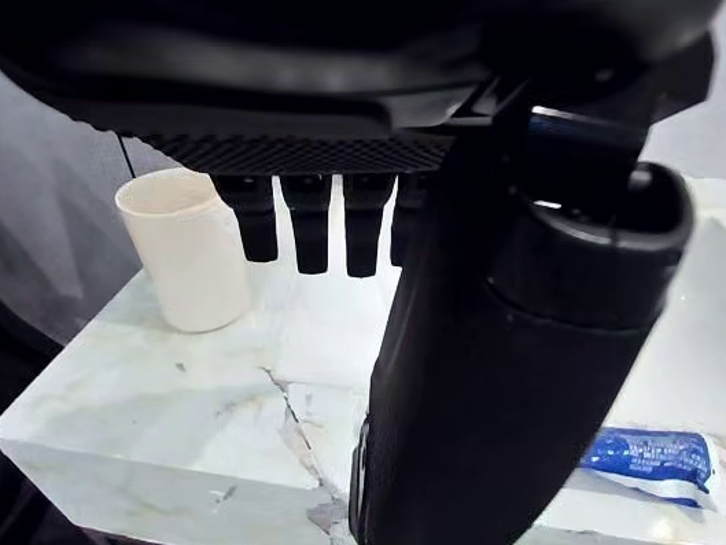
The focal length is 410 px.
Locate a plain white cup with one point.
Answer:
[187,247]

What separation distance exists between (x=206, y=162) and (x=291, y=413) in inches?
9.30

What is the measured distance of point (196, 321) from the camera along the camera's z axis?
34.2cm

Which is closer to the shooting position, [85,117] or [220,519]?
[85,117]

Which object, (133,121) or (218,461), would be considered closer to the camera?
(133,121)

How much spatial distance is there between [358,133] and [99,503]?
367 millimetres

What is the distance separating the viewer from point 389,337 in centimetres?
7.3

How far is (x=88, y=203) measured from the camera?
29.76 inches

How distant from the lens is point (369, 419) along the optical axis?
8.0 centimetres

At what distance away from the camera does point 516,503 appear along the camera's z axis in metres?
0.064

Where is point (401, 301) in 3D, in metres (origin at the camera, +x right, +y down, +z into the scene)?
(0.006, 0.005, 0.067)

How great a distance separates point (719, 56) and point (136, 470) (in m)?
0.726

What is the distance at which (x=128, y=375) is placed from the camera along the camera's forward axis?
316mm

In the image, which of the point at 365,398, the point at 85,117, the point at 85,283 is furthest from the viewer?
the point at 85,283

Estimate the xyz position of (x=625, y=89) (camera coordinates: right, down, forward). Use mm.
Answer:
(30, -21, 48)

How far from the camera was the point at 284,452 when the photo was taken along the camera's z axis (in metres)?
0.261

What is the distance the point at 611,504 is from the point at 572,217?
0.863ft

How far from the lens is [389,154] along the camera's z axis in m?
0.073
